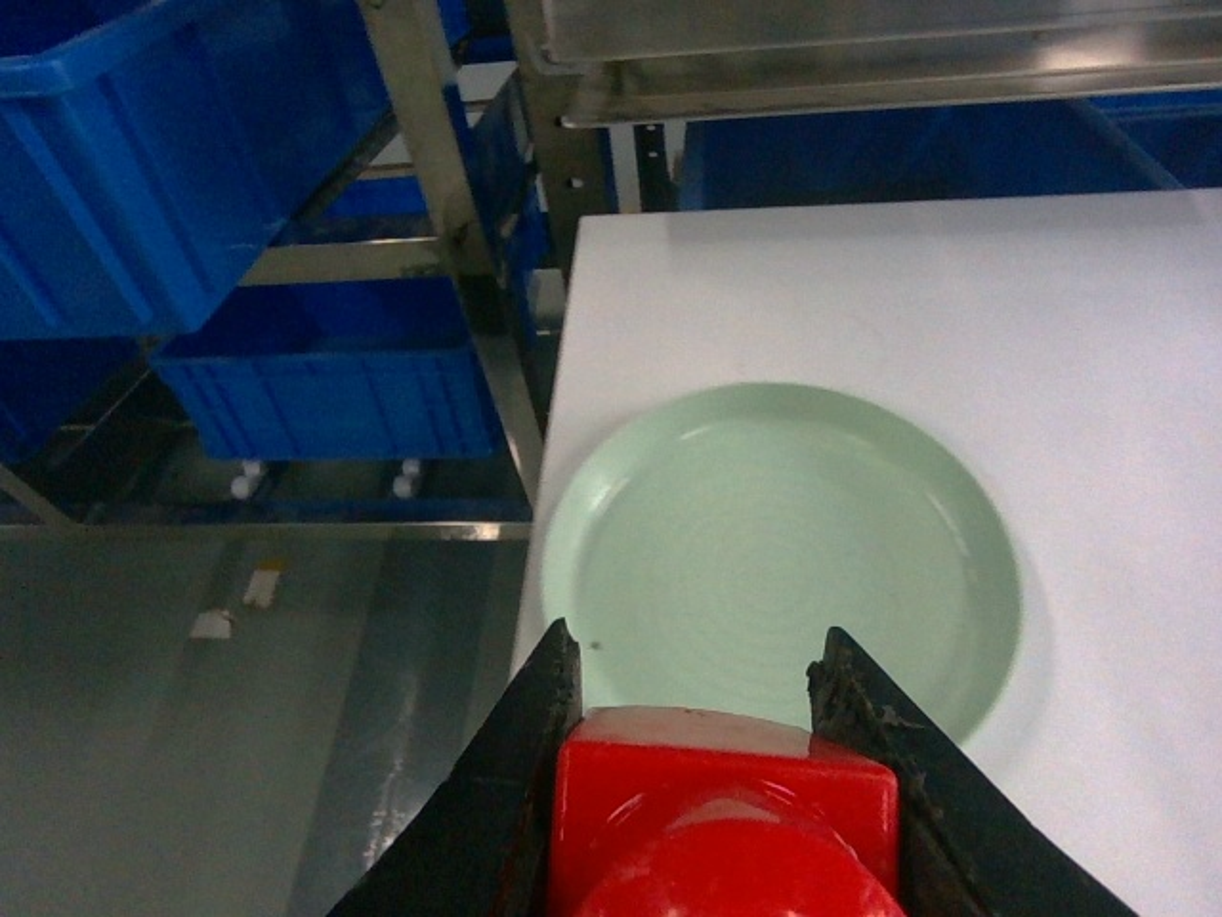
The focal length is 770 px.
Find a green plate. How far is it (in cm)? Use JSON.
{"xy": [783, 554], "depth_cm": 31.2}
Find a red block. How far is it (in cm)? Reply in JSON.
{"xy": [724, 831], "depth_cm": 6.0}
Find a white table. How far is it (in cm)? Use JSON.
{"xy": [1108, 344], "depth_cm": 37.2}
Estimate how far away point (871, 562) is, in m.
0.306
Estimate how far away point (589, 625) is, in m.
0.298
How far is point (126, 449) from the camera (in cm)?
107.3
